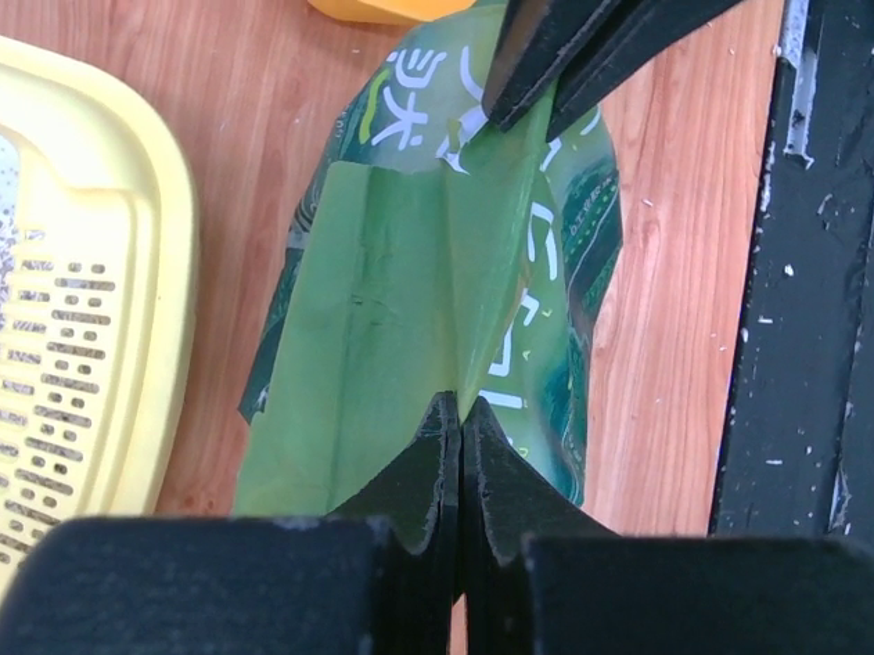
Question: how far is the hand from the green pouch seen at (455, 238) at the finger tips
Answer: 4.2 cm.

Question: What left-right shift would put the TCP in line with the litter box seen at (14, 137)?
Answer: Left 17.0 cm.

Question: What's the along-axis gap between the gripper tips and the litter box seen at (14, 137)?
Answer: 11.8 cm.

